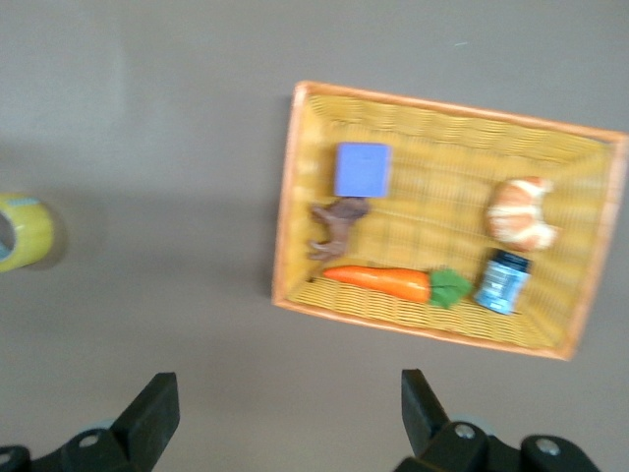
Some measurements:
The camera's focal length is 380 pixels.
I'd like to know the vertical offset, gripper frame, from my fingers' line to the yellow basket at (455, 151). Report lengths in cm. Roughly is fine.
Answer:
Up 13 cm.
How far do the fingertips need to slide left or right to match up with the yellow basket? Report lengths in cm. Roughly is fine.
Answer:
Right 20 cm.
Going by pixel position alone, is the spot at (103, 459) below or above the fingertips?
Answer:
Below.
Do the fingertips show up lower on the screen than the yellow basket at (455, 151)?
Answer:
Yes.
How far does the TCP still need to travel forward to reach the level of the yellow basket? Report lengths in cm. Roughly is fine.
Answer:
~36 cm.
